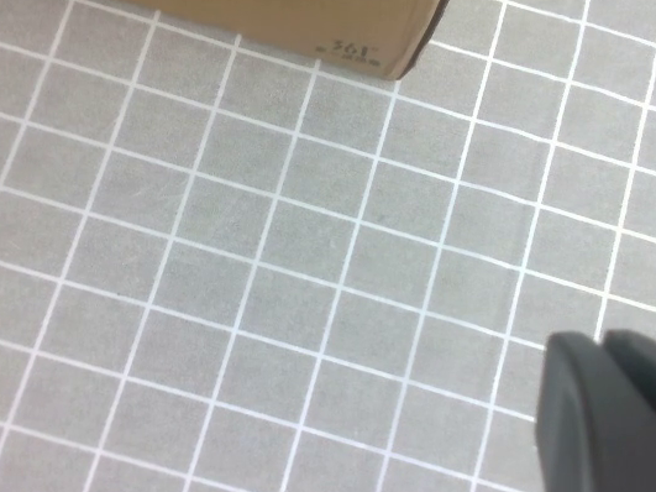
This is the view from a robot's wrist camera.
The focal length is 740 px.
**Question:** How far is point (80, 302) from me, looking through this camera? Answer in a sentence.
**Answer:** It's roughly 0.397 m from the lens.

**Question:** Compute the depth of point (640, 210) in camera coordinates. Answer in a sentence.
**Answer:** It's about 0.437 m away.

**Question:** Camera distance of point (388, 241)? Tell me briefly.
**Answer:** Estimated at 0.419 m.

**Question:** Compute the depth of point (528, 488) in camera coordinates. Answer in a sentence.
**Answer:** I'd say 0.399 m.

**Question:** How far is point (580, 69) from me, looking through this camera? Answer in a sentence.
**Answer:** It's roughly 0.451 m from the lens.

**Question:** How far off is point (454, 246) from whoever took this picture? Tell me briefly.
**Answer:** Roughly 0.422 m.

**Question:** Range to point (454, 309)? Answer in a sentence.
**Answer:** It's roughly 0.415 m from the lens.

